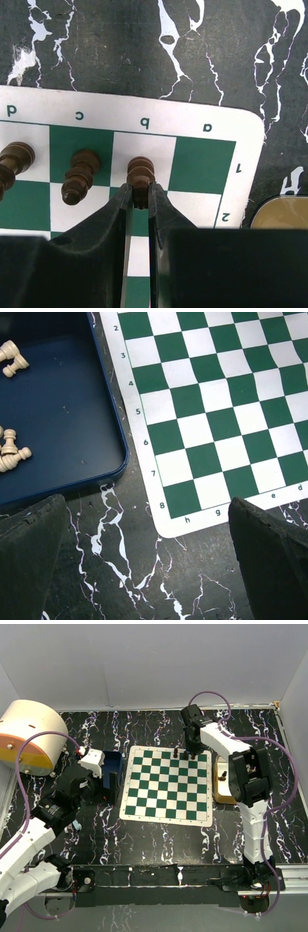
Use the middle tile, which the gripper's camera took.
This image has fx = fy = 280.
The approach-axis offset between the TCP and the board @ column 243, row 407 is 0.196 m.
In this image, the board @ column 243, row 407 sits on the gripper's right.
